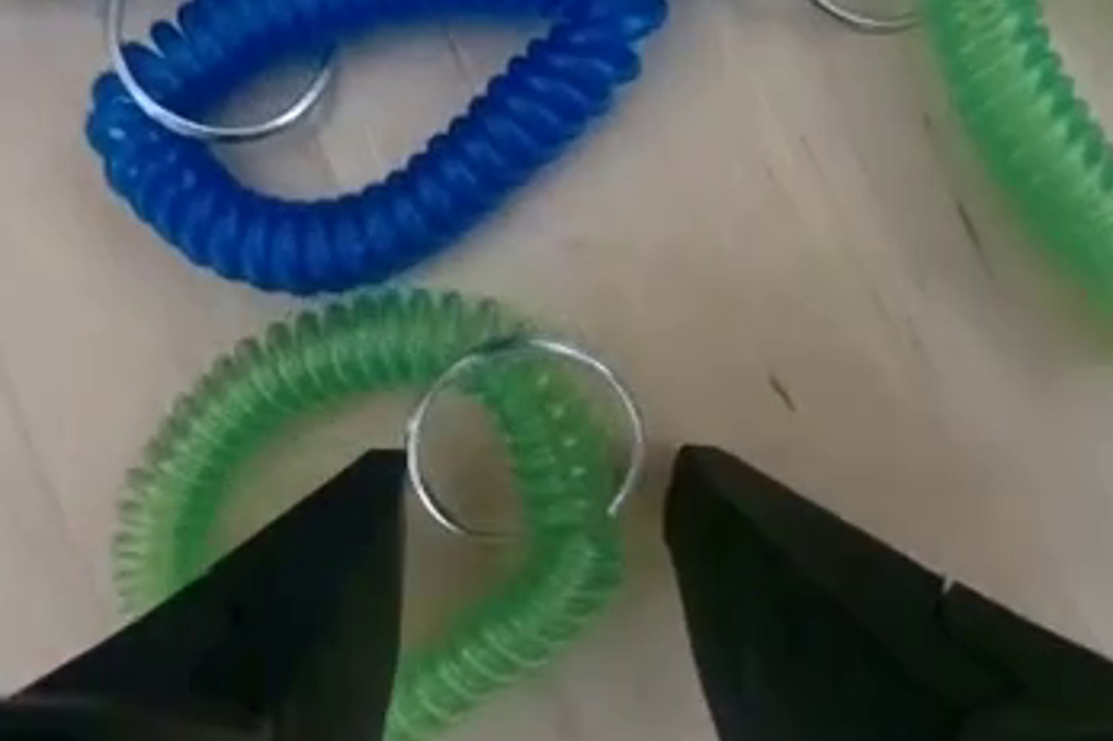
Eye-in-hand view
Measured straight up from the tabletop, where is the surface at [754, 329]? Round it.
About 0.00 m
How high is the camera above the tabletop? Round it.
About 0.11 m
